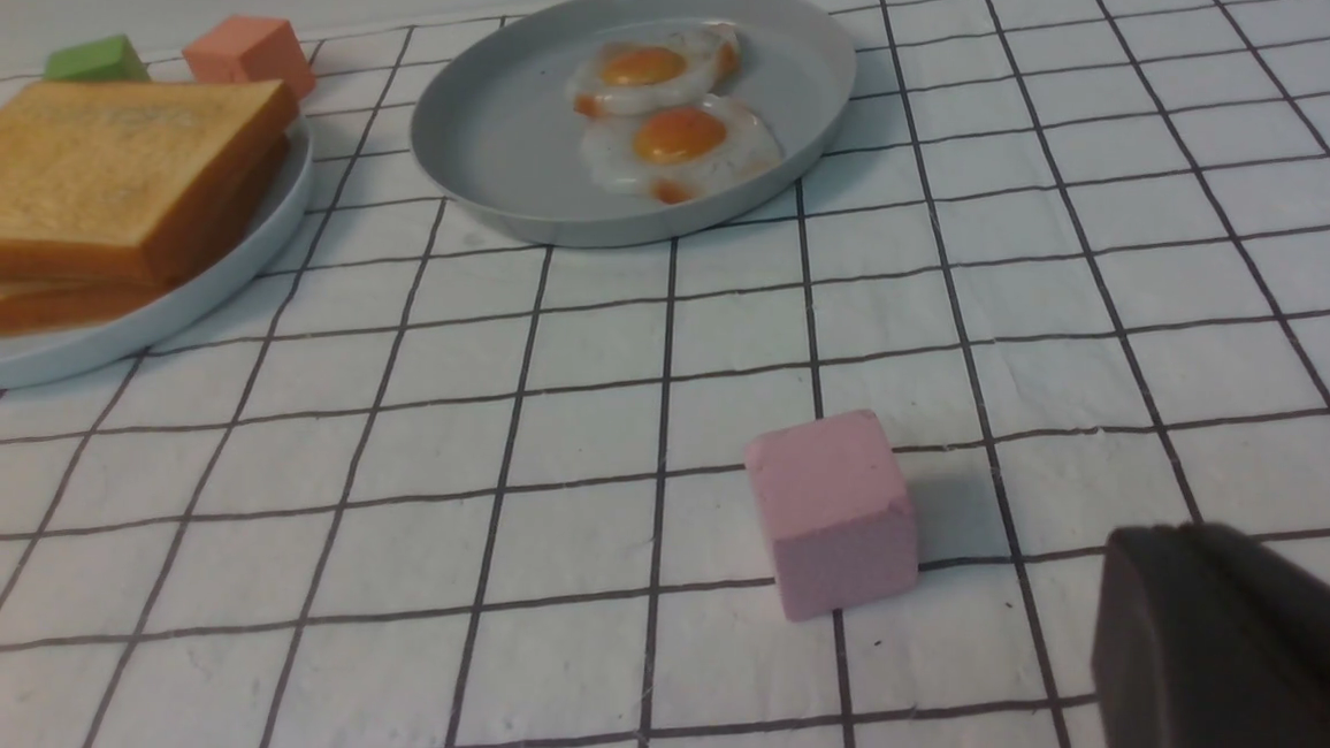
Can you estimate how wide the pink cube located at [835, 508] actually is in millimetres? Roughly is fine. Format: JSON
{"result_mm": 35}
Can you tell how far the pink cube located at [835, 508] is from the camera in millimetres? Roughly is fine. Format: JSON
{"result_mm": 245}
